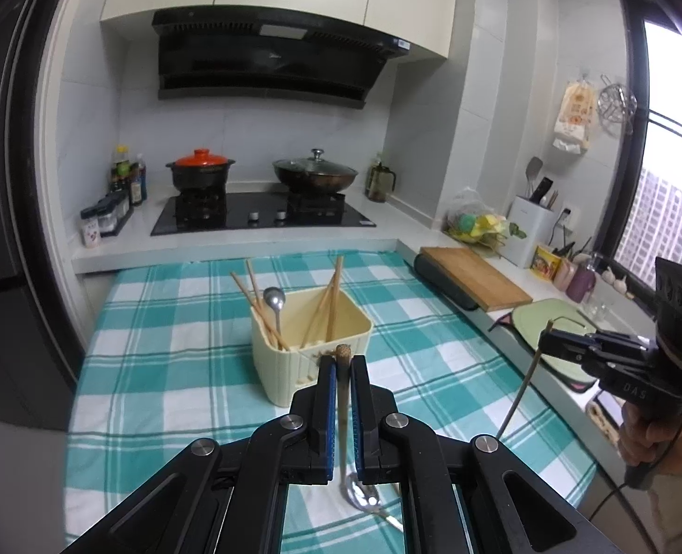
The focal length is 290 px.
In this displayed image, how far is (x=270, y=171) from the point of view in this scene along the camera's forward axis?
1215mm

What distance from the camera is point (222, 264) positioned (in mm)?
720

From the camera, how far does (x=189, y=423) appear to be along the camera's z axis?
1.100ft

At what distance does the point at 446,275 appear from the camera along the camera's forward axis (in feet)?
2.394

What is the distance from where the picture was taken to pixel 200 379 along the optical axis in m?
0.408

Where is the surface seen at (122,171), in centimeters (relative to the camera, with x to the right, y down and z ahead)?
(-81.5, -40.8, 80.2)

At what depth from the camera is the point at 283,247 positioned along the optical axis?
0.797 m

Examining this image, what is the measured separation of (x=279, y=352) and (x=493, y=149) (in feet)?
3.597

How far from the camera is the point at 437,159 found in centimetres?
101.5

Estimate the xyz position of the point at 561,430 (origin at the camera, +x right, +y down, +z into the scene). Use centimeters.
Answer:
(43.5, 29.2, 38.0)

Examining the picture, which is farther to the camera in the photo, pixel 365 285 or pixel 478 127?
pixel 478 127

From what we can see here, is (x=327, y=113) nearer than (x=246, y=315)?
No

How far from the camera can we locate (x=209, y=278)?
662 millimetres

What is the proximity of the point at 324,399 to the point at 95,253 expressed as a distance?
0.830m

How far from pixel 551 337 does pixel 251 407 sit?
1.292 feet

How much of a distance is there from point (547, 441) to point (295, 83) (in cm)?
134.9

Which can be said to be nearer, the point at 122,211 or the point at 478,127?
the point at 122,211

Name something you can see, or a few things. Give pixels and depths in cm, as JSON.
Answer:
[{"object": "spoon", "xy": [364, 495], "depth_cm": 28.3}, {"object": "checked cloth", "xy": [154, 355], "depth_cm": 42.5}, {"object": "holder", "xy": [279, 374], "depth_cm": 36.0}]
